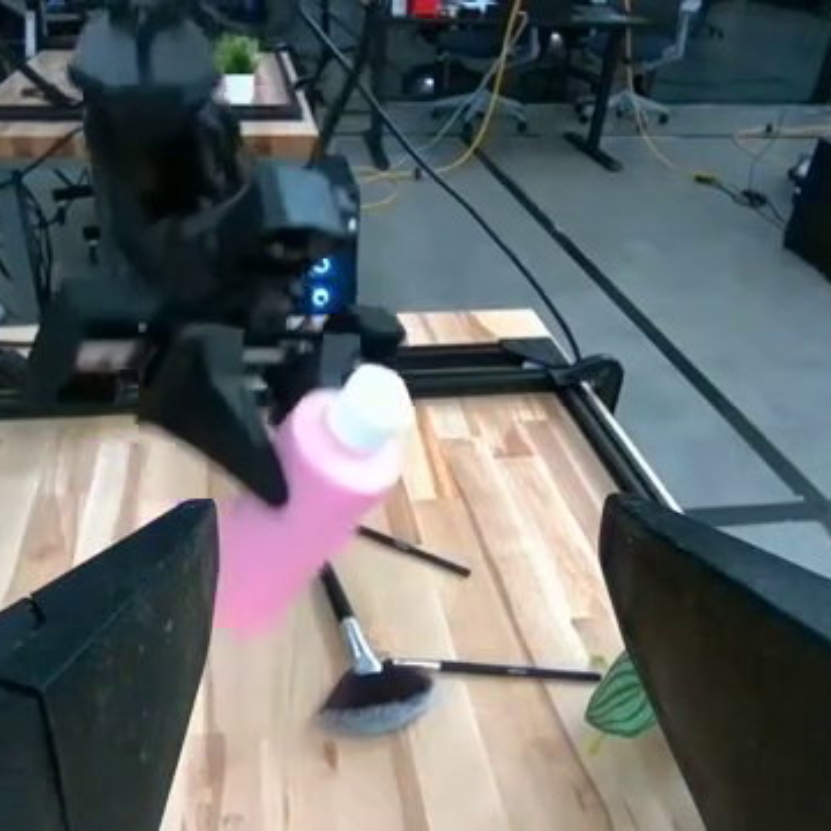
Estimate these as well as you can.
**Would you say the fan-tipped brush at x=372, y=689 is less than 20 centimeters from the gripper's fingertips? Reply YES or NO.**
NO.

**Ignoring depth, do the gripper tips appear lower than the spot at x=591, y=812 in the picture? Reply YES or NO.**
NO.

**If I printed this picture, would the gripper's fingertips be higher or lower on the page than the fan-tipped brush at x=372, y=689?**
Higher.

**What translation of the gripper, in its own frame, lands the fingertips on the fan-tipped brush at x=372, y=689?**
0.1 centimeters left, 26.7 centimeters down, 27.8 centimeters forward.

